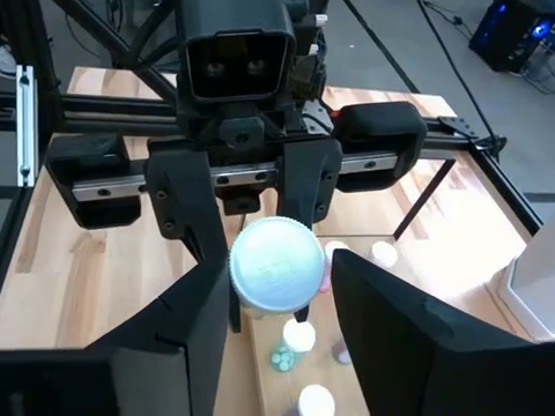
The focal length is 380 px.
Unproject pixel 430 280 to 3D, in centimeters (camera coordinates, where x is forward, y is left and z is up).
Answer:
(50.4, -19.9, -9.4)

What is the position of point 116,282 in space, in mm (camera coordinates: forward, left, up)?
(403, 178, -82)

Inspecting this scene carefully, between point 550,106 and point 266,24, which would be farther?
point 550,106

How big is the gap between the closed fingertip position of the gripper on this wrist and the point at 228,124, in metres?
0.095

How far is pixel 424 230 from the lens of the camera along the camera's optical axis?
1.844ft

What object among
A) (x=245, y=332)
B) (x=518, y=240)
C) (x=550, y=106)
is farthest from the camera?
(x=550, y=106)

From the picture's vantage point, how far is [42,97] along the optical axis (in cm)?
47.6

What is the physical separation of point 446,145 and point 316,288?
69.1 cm

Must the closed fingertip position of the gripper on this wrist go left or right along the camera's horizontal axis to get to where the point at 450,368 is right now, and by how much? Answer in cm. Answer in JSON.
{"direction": "right", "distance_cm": 2.3}

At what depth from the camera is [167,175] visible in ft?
0.533

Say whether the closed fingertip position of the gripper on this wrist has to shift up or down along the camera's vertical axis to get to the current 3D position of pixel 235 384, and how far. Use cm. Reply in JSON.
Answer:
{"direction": "down", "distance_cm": 15.4}

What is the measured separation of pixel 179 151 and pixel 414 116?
0.382 feet

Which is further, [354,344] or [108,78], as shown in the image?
[108,78]

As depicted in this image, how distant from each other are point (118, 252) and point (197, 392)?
0.403 m

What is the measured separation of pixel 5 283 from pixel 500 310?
58.4cm

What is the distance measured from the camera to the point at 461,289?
1.659 ft

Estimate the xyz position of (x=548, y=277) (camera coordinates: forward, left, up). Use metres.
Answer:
(0.443, -0.305, -0.079)

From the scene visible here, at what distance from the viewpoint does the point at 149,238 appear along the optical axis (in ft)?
1.476

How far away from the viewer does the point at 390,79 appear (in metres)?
2.653

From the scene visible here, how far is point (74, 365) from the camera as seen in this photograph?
0.034 metres

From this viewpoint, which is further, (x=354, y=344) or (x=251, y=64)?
(x=251, y=64)

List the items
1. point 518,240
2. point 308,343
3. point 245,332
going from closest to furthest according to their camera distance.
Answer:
point 308,343 → point 245,332 → point 518,240

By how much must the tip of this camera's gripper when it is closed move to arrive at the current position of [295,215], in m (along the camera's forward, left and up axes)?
(0.061, -0.005, 0.014)

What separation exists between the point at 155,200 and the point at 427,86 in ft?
9.398

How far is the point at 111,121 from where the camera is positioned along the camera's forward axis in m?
0.548

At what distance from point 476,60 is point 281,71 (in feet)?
11.711

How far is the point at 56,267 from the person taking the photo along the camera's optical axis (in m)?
0.399
